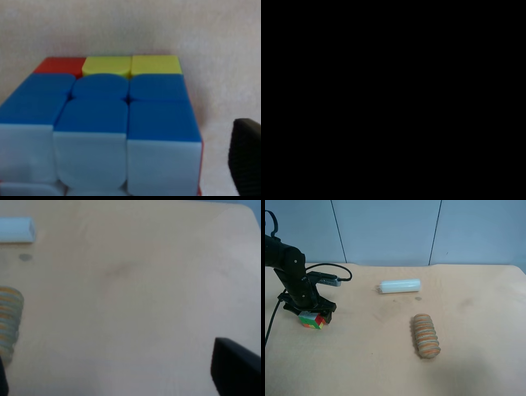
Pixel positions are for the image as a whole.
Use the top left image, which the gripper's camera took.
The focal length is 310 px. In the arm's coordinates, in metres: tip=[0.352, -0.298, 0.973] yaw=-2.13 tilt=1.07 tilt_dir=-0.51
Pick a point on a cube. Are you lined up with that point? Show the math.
Cube: at (100, 119)
Where the gripper would land if lowered straight down: (120, 153)
Error right in the image ≈ -0.004 m
Error up in the image ≈ -0.003 m
Image right, in the arm's axes = (cos(yaw), sin(yaw)) = (cos(-2.13), sin(-2.13)) = (-0.531, -0.848)
Image up, in the arm's axes = (-sin(yaw), cos(yaw)) = (0.848, -0.531)
Move = error right × image right + error up × image up = -0.004 × (-0.531, -0.848) + (-0.003) × (0.848, -0.531) = (0.000, 0.005) m
Goal = tip + move = (0.352, -0.298) + (0.000, 0.005) = (0.352, -0.293) m
Length of the move = √(0.000² + 0.005²) = 0.005 m
Lined up (within 0.02 m)? 0.005 < 0.02, so yes
